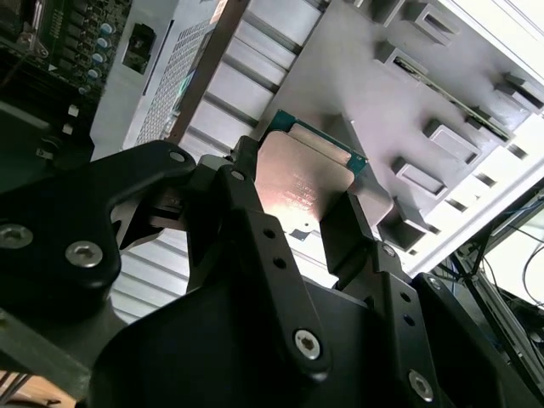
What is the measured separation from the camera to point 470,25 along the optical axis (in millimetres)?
277

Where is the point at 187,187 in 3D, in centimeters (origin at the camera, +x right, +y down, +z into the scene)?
(-2.5, -0.5, 10.4)

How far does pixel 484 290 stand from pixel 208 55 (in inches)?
49.06

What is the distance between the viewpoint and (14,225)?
62 mm

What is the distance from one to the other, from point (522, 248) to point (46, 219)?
162.1 centimetres

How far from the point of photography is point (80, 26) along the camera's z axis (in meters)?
0.272

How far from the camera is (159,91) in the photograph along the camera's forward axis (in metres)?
0.190

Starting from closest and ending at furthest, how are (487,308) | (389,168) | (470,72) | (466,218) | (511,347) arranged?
(470,72) < (389,168) < (466,218) < (511,347) < (487,308)

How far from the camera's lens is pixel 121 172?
0.088 meters

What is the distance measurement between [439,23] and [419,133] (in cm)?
10.2

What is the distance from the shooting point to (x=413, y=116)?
0.320m

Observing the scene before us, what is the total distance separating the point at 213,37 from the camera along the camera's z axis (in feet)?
0.912

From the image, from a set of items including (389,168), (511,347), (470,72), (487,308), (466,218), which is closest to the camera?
(470,72)

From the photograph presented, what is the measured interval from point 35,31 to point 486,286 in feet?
4.481

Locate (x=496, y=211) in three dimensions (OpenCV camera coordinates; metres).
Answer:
(0.261, 0.010, 0.386)

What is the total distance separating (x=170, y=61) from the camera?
0.176 meters

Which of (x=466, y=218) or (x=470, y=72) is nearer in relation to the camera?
(x=470, y=72)

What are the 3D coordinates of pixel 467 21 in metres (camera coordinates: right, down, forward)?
(0.163, -0.149, 0.275)

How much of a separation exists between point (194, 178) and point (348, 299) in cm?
5.9

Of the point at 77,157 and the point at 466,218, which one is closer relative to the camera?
the point at 77,157

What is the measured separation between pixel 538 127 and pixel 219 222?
0.370 metres

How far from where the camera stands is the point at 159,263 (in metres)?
0.444

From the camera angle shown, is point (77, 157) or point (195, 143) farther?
point (195, 143)
